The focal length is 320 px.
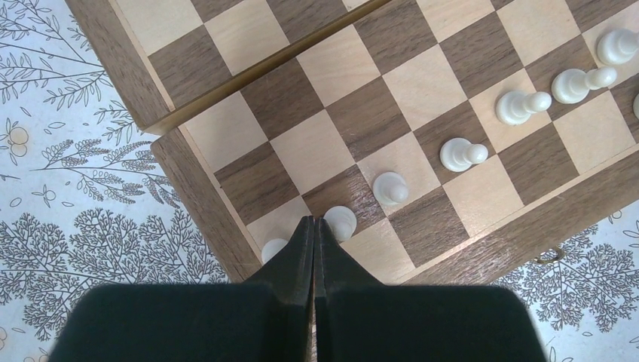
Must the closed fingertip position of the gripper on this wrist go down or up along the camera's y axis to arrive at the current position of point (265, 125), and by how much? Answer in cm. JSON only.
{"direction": "up", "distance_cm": 4.6}

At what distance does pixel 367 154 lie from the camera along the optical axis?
155 millimetres

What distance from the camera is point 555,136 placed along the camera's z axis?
0.155 m

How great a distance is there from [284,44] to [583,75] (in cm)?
13.6

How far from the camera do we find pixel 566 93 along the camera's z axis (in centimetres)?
14.7

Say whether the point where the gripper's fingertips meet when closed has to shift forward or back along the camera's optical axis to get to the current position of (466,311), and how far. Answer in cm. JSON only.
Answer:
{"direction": "back", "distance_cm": 11.8}

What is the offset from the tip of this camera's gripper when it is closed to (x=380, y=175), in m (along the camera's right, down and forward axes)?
(0.030, -0.023, 0.002)

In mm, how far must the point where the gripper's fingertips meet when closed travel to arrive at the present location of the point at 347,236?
17

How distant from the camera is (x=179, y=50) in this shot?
150 millimetres

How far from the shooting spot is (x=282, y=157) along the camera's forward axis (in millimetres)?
154

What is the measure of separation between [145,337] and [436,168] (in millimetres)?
146

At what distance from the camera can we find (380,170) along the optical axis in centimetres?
15.5

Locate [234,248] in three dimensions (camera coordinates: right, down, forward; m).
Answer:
(-0.042, 0.031, 0.157)

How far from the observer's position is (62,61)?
0.176 metres

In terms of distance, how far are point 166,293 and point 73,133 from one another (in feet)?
0.640

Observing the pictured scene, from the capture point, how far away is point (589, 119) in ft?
0.507

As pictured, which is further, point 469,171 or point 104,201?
point 104,201

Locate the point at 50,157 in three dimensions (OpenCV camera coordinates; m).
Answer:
(-0.152, -0.015, 0.180)

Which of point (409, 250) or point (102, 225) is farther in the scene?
point (102, 225)

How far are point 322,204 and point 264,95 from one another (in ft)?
0.192

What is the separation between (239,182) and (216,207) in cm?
1.6

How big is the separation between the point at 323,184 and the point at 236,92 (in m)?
0.059

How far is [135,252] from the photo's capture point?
0.602 ft

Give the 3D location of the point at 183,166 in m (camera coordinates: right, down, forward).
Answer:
(-0.066, -0.009, 0.154)

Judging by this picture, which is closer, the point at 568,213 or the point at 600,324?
the point at 568,213
